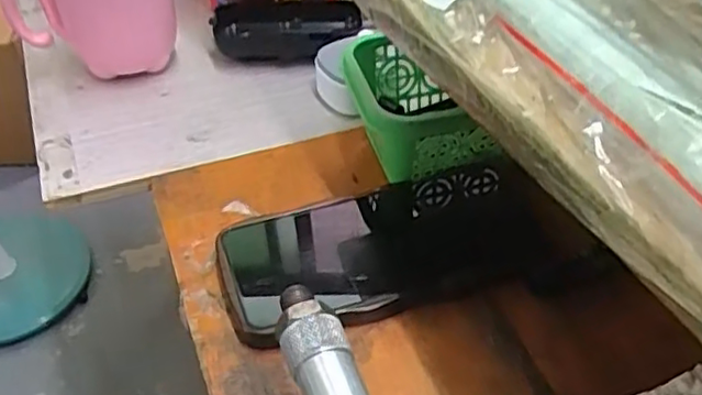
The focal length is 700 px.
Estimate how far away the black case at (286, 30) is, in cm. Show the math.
Endpoints: (212, 32), (363, 28)
Physical size ≈ 11.3 cm
Size in pixels = sqrt((363 - 212)^2 + (32 - 28)^2) = 151 px
Depth = focal length * physical size / size in pixels = 700 * 11.3 / 151 = 52.4 cm
